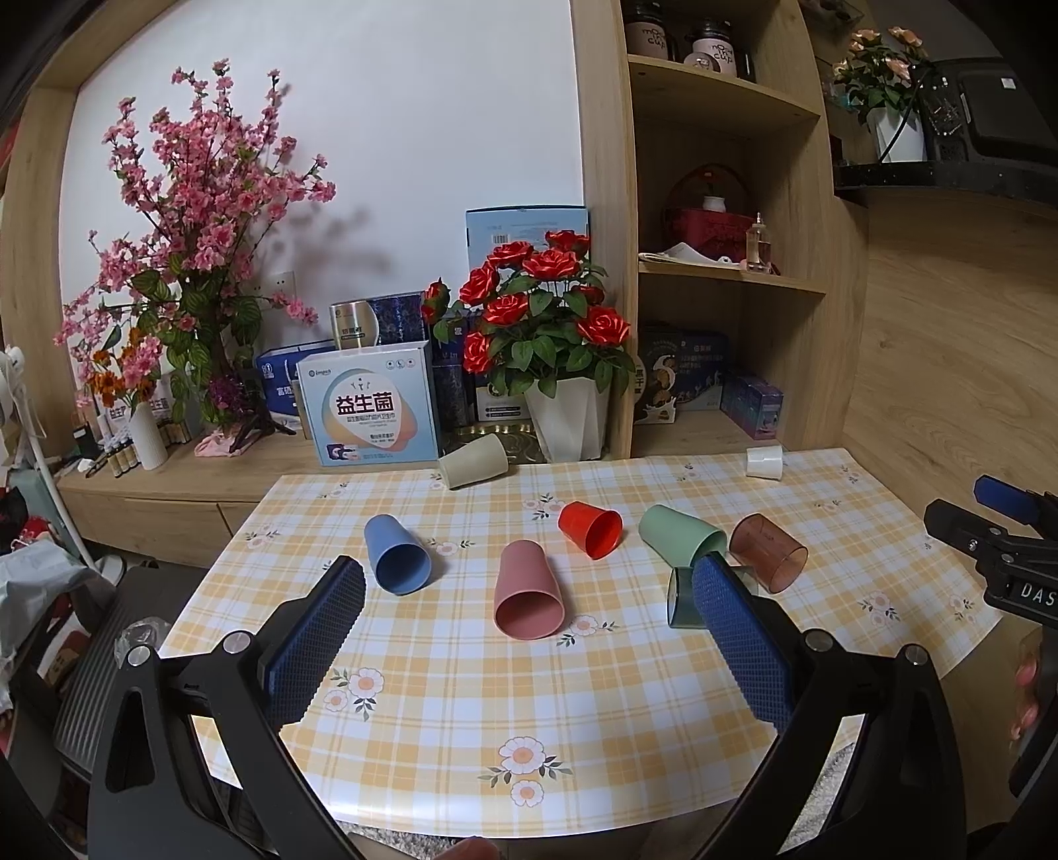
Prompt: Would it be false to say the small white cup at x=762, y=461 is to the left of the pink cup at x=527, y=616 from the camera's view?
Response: yes

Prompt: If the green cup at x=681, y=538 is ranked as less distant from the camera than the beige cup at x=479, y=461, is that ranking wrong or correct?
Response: correct

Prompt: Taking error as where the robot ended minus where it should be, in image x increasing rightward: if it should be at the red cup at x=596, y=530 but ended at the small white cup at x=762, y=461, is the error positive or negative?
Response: positive

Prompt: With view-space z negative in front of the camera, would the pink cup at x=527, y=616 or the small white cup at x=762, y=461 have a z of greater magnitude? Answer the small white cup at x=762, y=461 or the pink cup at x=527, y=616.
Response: the small white cup

